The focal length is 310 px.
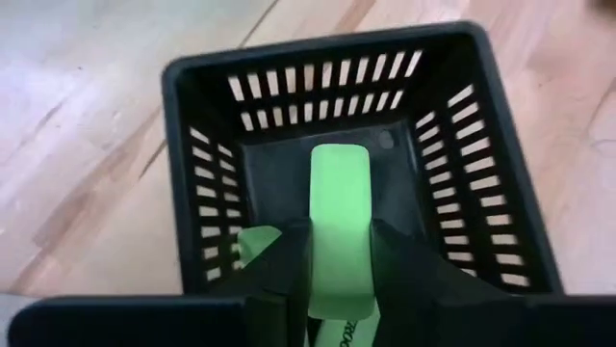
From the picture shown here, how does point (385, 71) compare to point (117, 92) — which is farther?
point (117, 92)

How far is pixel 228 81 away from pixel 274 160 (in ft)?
0.158

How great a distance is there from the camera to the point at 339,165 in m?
0.109

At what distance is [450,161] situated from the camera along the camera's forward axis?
12.9cm

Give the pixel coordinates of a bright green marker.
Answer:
(338,208)

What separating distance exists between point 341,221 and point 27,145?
0.157 metres

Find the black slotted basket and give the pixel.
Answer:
(327, 43)

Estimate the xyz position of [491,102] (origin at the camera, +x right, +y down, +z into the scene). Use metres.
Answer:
(0.062, -0.025, 0.106)

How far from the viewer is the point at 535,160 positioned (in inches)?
6.22

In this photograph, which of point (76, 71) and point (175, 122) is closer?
point (175, 122)

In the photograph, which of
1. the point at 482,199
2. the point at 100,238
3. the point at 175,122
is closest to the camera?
the point at 175,122

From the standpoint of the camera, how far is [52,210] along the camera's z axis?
144mm

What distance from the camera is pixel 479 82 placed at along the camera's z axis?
0.359 feet

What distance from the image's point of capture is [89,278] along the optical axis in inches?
5.48

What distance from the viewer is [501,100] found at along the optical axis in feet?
0.345

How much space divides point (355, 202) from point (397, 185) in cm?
5.4

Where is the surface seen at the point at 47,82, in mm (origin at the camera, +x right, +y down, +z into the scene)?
(-132, -47, 154)

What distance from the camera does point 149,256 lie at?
14.2 centimetres
